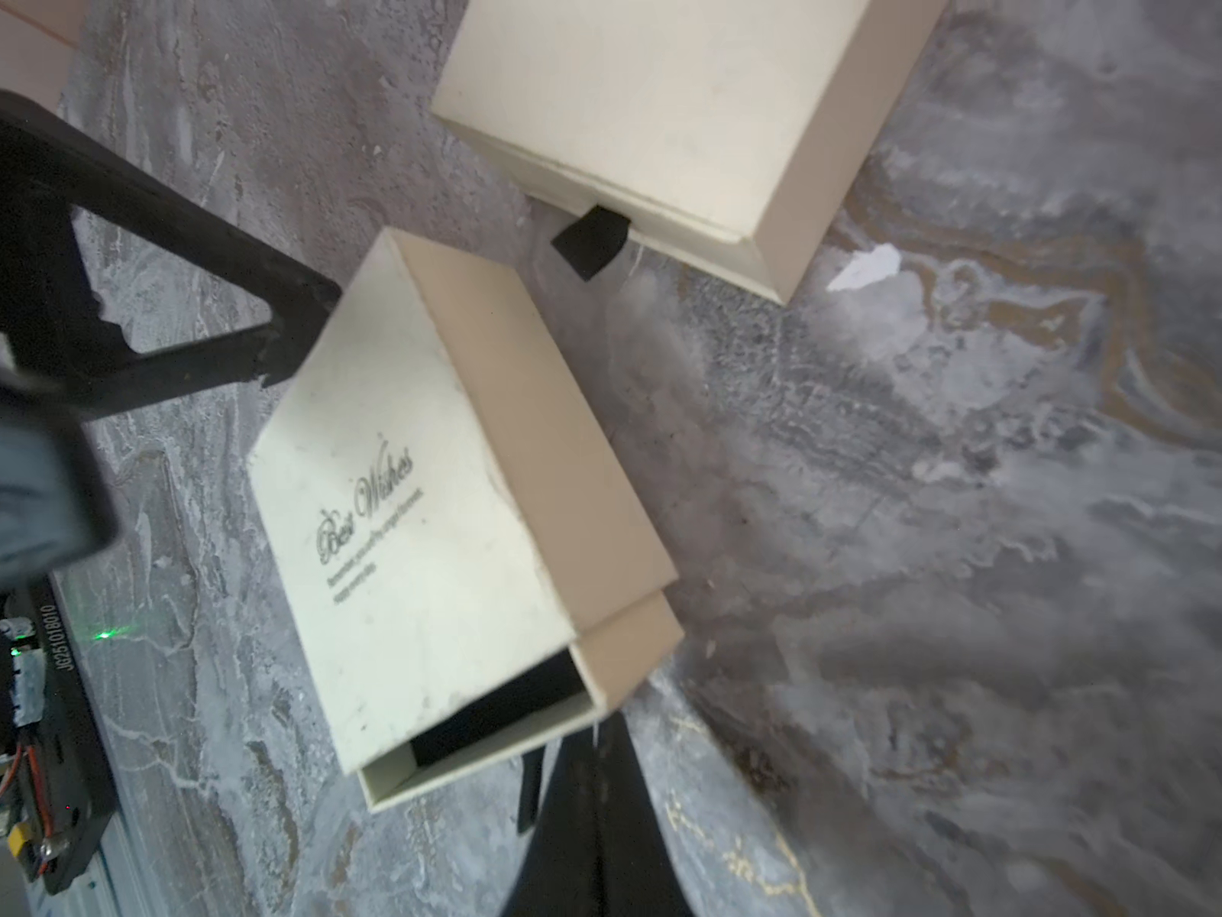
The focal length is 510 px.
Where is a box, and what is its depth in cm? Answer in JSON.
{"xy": [478, 571], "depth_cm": 9.1}
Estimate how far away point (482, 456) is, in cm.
9.0
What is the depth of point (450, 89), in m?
0.11
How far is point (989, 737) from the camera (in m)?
0.09
